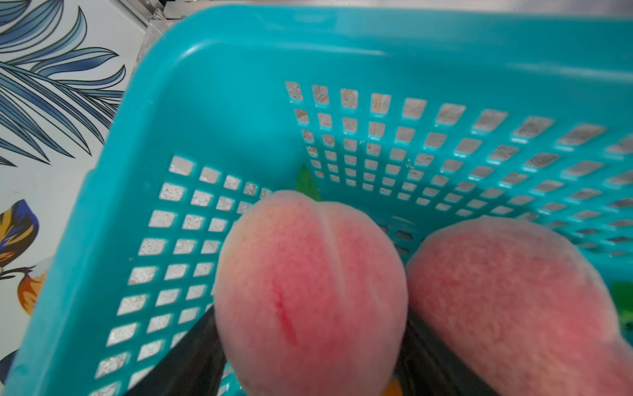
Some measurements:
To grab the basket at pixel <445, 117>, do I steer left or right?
Easy: right.
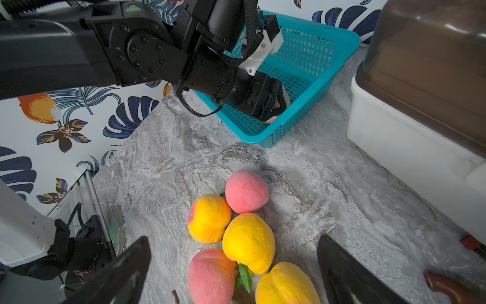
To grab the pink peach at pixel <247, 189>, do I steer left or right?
Easy: right.
